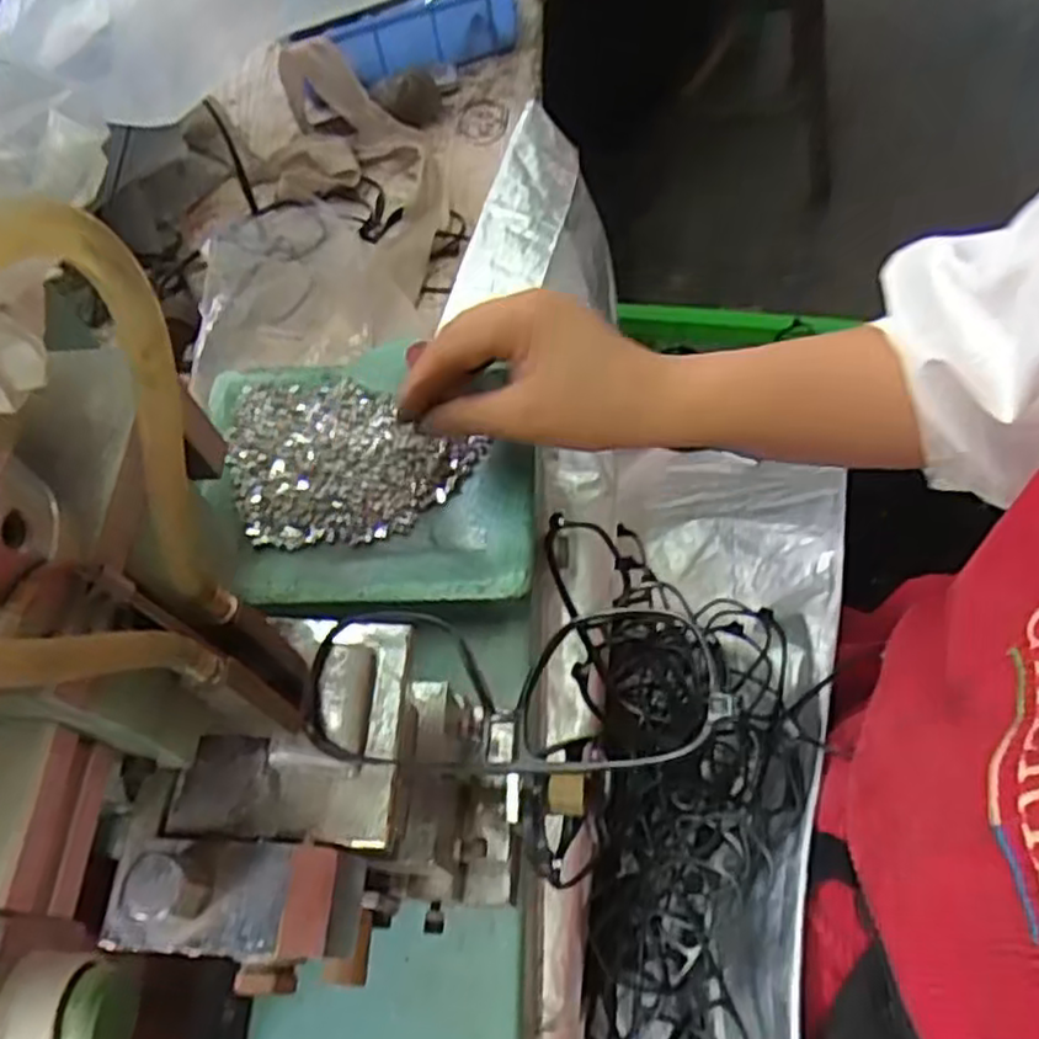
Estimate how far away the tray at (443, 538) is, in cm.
46.5
